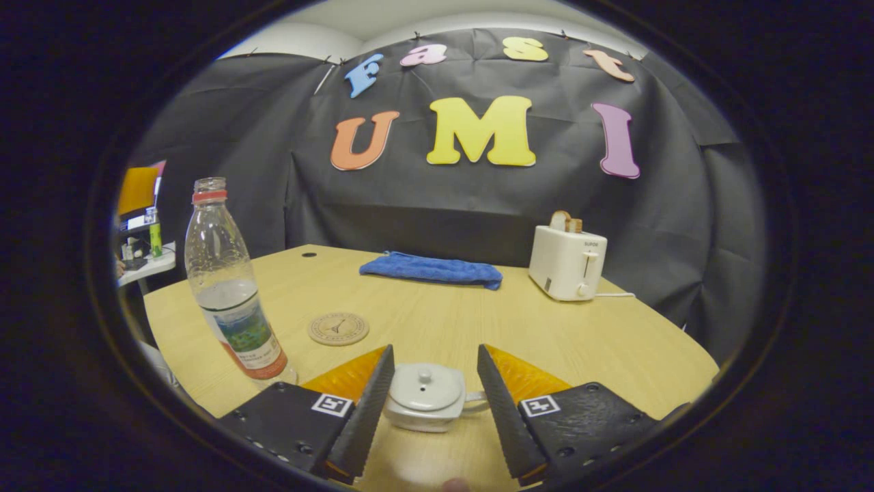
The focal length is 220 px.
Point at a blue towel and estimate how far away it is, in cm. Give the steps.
Pixel: (431, 270)
Endpoints: (369, 262), (502, 278)
Span in the image = sqrt((502 - 369)**2 + (278 - 262)**2) = 134 px
Real span ~ 34.8 cm
Distance from the camera = focal length * real span / span in the image = 220 * 34.8 / 134 = 57.1 cm
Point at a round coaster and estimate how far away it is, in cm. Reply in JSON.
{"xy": [339, 328], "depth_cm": 27.3}
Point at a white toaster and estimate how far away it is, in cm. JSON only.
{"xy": [567, 263], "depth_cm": 39.4}
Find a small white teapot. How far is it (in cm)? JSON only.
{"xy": [427, 404], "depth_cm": 10.2}
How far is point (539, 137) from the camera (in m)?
0.542
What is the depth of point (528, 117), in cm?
53.8
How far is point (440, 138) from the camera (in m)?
0.662
